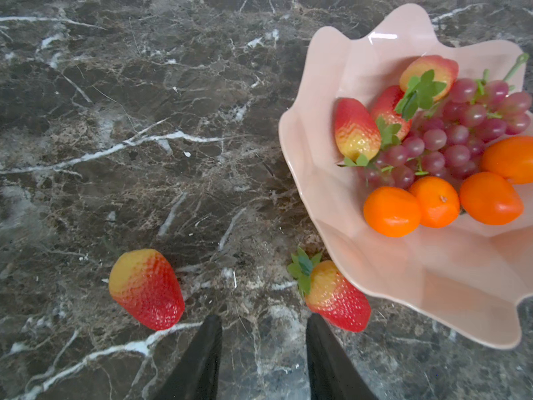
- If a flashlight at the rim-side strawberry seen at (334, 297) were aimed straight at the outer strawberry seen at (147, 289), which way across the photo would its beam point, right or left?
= left
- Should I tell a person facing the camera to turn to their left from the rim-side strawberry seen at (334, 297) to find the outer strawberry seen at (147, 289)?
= no
